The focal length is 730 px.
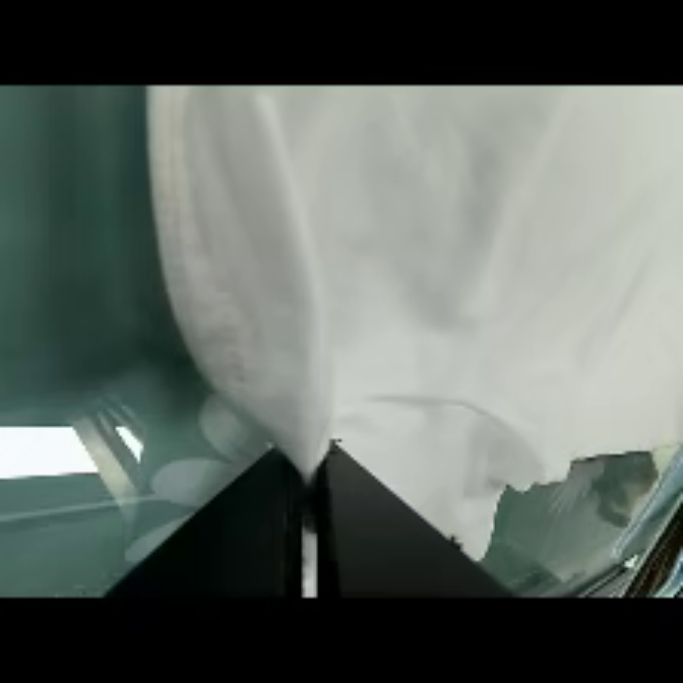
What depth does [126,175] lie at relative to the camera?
5.16 inches

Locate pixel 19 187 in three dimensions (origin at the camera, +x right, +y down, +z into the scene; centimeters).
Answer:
(-4.9, -2.7, 11.9)

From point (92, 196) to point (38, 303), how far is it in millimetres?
22

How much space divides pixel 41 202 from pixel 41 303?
1.9 centimetres

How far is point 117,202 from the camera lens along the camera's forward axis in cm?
13.2

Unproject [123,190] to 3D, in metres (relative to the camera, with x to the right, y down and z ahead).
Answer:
(-0.035, -0.029, 0.132)

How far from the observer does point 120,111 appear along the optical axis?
0.409ft

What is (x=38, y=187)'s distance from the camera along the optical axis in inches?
4.77

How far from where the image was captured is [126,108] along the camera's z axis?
125 millimetres

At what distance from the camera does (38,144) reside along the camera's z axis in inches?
4.64

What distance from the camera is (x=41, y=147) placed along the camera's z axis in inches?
4.67

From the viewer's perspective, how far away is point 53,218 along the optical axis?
12.6 cm

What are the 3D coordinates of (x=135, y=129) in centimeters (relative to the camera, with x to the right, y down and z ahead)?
(-3.2, -3.9, 12.8)

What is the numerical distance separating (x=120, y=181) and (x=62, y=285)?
2.2 cm

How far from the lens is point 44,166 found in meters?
0.120
